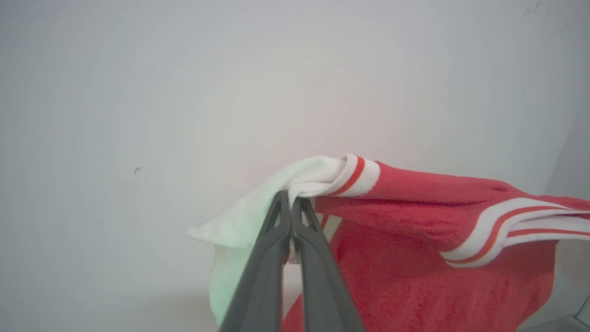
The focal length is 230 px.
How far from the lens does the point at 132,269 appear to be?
10.73 inches

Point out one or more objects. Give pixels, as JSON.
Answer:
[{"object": "red jersey-style cloth shirt", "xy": [414, 239]}, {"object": "plain pale wall", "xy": [184, 92]}]

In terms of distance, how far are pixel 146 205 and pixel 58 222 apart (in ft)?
0.32

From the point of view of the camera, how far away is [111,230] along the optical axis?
0.26 m

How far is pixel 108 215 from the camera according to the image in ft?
0.83

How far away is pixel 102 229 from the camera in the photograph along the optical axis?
0.832 ft

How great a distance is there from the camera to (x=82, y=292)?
267 mm

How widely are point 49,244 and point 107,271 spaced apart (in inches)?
2.79

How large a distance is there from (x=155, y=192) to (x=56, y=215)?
0.356 feet

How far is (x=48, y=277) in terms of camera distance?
0.836 ft

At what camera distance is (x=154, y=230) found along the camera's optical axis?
0.27 m

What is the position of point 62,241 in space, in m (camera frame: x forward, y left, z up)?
(0.248, 0.268, -0.097)

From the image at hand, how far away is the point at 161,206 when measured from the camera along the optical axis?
26.4cm

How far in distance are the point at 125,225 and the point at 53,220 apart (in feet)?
0.25

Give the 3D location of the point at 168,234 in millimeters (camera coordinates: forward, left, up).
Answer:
(271, 152, -93)
